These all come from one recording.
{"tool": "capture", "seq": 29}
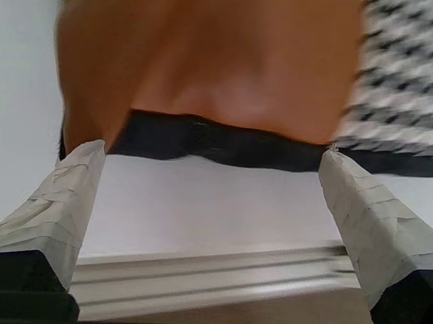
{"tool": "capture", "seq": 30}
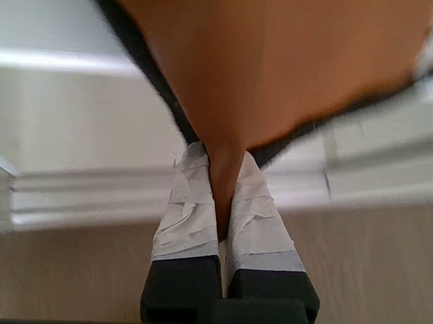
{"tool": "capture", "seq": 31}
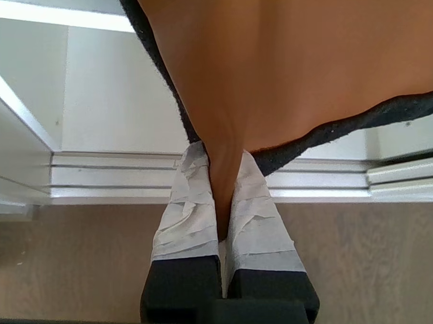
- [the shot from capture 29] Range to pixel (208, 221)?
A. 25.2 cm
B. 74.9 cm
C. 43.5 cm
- A
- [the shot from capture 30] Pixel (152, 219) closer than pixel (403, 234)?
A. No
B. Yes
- B
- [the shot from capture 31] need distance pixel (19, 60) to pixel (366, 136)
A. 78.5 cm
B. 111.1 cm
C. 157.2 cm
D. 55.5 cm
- A
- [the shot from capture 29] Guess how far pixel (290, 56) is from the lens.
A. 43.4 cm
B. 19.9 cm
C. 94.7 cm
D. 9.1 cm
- B
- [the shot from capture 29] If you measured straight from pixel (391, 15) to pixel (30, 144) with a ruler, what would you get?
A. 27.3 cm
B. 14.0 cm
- A
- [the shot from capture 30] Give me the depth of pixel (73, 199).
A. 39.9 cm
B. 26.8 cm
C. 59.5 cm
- C
